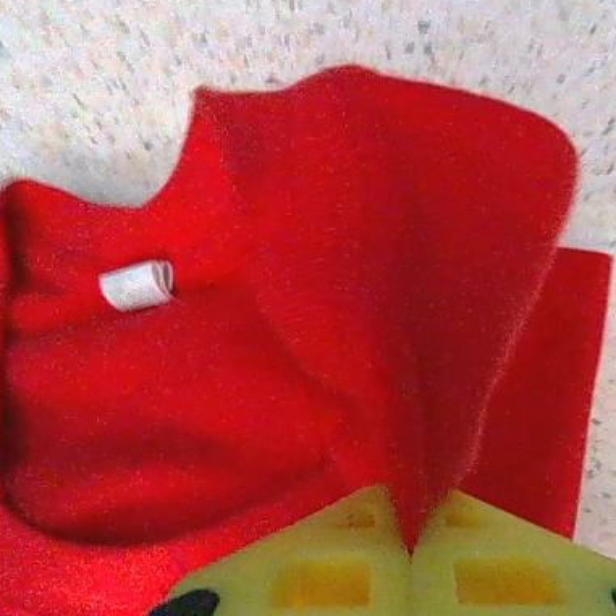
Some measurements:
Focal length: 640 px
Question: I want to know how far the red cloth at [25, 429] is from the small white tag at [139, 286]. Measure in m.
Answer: 0.06 meters

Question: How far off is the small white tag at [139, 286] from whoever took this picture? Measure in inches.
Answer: 8 inches

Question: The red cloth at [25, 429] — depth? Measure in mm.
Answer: 213 millimeters

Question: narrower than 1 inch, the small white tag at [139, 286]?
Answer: yes

